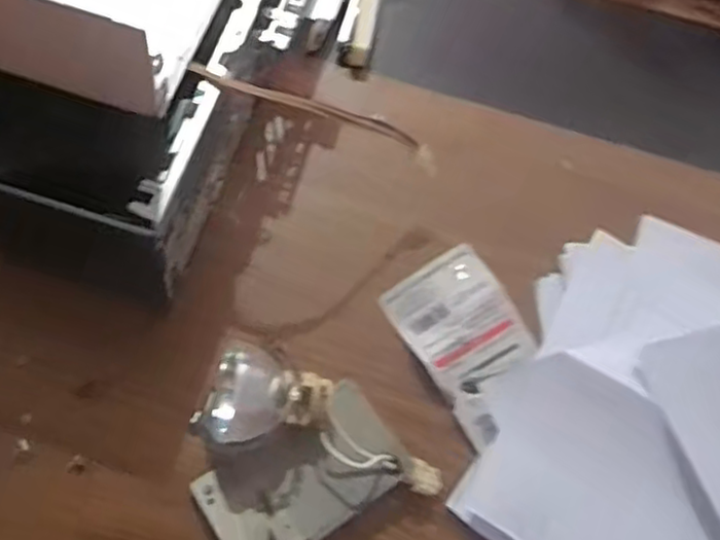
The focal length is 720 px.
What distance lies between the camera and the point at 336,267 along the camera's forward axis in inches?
18.77

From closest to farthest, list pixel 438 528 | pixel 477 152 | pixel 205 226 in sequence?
1. pixel 438 528
2. pixel 205 226
3. pixel 477 152

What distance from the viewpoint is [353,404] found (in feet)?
1.41

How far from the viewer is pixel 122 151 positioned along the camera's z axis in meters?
0.45

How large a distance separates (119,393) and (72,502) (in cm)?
6.4

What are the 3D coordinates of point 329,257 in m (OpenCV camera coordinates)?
(-0.022, -0.009, 0.480)

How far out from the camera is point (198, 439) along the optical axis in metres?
0.41

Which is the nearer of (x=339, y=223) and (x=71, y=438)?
(x=71, y=438)

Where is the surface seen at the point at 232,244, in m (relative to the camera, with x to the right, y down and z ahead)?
(-0.084, -0.017, 0.464)

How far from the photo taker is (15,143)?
42.1 centimetres

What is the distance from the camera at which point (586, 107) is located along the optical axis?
2.210 ft

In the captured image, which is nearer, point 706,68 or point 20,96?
point 20,96

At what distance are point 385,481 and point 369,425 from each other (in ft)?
0.11

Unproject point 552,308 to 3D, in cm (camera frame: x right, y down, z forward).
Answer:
(11.9, 2.3, 47.6)

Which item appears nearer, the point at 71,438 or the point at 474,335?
the point at 71,438

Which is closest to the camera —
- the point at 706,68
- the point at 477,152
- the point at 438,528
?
the point at 438,528

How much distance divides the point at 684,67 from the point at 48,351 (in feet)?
1.81

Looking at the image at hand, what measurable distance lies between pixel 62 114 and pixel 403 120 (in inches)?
9.66

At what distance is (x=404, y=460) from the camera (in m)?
0.41

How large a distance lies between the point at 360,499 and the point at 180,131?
22.4cm

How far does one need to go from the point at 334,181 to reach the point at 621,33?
1.006 feet

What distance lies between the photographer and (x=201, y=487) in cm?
40.0

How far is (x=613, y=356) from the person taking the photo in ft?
1.49
